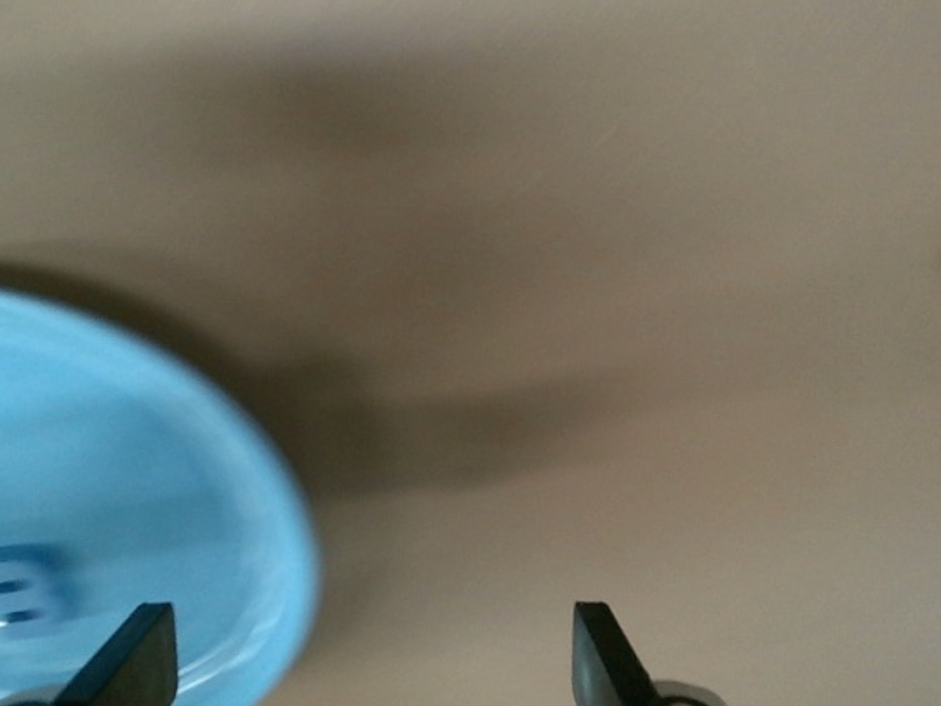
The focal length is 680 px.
How far in the gripper's pointing direction does the blue plate @ (56, 477) lie beyond the fingertips in mm? 44 millimetres
Estimate the sideways and vertical offset of the blue plate @ (56, 477) from the gripper's line of sight. Use mm. 102 millimetres to the left, then 23 millimetres up
